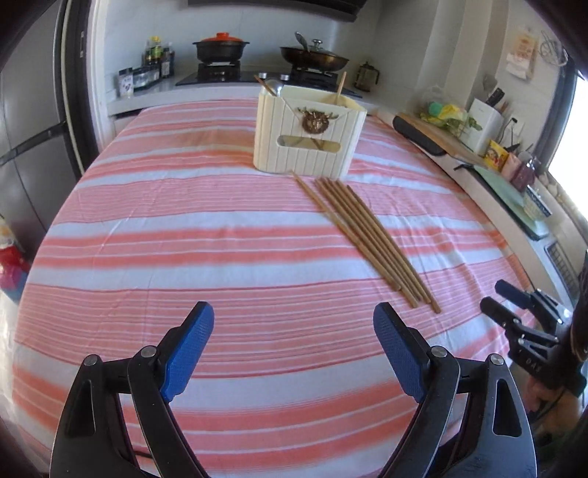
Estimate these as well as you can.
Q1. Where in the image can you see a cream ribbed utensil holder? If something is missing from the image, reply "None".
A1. (308, 136)

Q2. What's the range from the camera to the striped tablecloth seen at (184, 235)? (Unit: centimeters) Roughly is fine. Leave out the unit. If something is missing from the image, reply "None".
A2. 23

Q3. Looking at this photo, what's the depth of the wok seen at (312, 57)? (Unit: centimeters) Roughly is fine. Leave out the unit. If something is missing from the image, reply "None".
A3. 69

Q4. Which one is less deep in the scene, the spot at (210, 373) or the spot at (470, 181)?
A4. spot at (210, 373)

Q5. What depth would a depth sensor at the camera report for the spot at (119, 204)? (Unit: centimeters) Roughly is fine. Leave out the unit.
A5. 25

